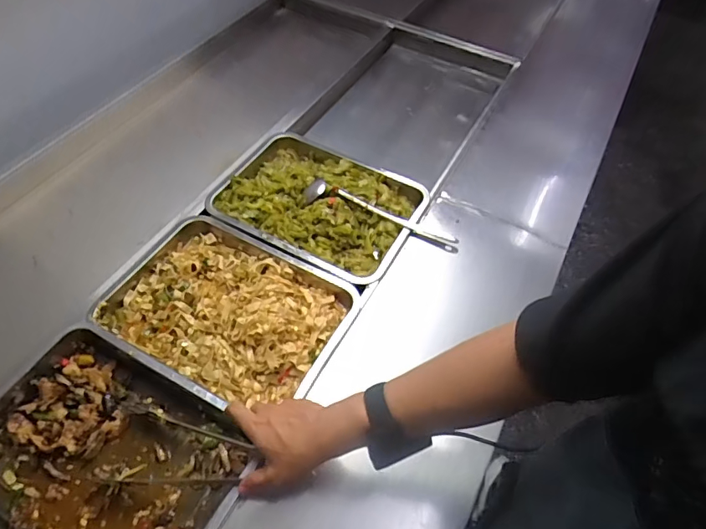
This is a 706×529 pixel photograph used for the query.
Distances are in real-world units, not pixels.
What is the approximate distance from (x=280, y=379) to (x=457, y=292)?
0.35m

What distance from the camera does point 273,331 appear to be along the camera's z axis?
69.3cm

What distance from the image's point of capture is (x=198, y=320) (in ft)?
2.39

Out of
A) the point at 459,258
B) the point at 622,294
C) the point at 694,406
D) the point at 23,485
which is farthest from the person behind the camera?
the point at 459,258

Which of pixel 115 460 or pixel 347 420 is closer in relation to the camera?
pixel 347 420

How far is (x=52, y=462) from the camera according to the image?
0.63m

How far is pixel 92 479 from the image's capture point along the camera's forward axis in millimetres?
616

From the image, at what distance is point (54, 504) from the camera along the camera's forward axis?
602 millimetres

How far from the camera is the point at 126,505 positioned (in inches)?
23.77

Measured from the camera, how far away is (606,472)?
11.95 inches

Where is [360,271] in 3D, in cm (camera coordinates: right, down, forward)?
(1.2, 1.2, 82.2)

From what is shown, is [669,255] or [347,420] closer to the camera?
[669,255]

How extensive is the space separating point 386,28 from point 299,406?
4.188 feet

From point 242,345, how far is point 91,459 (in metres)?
0.24

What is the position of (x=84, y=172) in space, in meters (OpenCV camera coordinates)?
(-0.547, -0.189, 0.985)

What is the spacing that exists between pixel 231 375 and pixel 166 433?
11.5 centimetres

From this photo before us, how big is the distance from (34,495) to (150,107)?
769 mm

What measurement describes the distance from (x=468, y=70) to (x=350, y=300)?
92.5cm

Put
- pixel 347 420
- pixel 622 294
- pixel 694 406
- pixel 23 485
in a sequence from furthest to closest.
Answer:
pixel 23 485 → pixel 347 420 → pixel 622 294 → pixel 694 406

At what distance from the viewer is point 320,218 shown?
84.4cm

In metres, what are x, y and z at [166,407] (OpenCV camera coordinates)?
(-0.260, 0.199, 0.673)

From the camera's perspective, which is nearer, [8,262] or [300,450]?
[300,450]

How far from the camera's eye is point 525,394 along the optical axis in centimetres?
43.1
